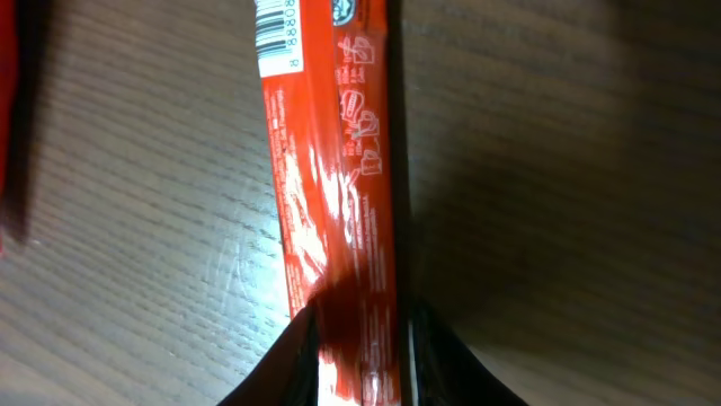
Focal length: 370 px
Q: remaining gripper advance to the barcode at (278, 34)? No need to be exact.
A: 19 millimetres.
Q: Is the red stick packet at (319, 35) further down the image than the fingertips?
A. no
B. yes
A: A.
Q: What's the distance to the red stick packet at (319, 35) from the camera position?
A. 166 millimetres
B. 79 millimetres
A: B.
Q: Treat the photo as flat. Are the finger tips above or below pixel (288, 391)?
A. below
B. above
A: B.
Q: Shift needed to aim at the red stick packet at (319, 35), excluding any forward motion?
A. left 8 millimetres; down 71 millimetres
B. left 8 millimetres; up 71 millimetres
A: B.
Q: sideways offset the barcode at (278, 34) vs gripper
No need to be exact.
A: Left 18 millimetres.
